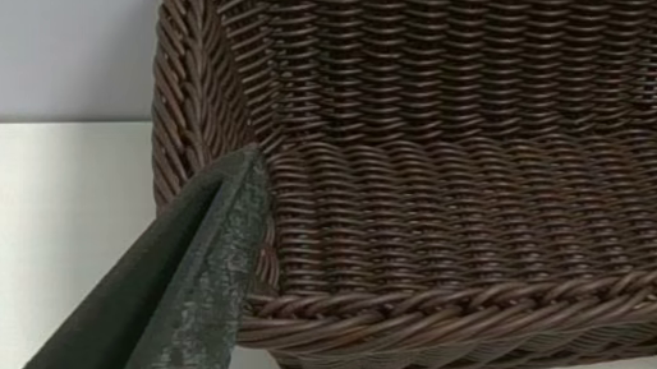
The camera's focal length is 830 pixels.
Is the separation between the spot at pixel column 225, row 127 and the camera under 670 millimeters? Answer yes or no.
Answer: Yes
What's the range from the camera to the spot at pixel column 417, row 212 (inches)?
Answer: 15.2 inches or so.
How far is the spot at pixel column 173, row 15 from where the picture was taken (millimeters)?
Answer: Roughly 321 millimeters from the viewpoint.
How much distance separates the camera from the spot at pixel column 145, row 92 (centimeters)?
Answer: About 42.5 centimeters.
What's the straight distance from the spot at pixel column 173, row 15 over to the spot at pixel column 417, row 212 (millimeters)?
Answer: It's about 138 millimeters.
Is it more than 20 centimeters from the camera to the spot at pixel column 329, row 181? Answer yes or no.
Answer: Yes
